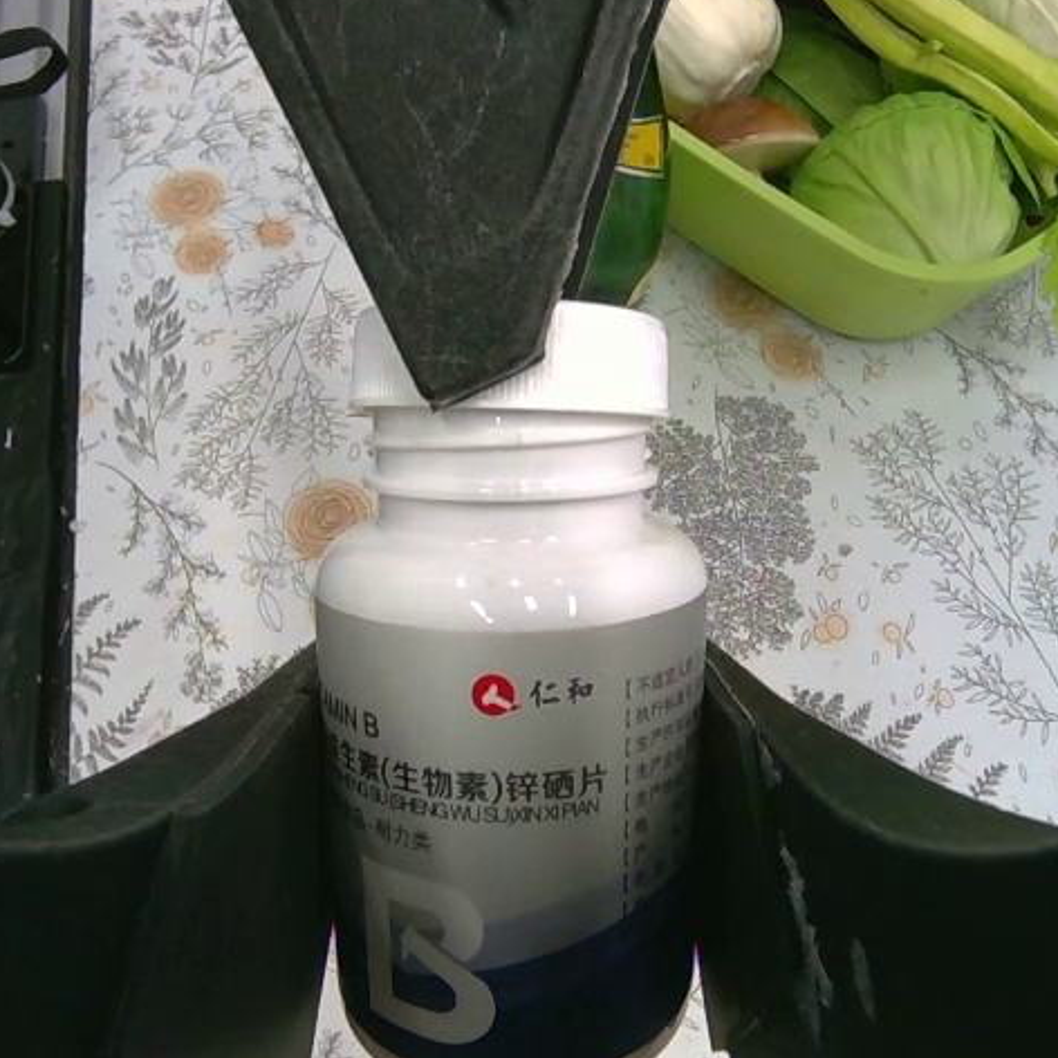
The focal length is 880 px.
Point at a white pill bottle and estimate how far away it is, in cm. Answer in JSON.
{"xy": [512, 615], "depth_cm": 9.3}
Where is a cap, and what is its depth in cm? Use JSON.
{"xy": [606, 355], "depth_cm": 9.8}
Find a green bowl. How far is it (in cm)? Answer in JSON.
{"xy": [861, 290], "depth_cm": 38.8}
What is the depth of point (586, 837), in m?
0.098
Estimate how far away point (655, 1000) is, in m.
0.106
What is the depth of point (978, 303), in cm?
45.3
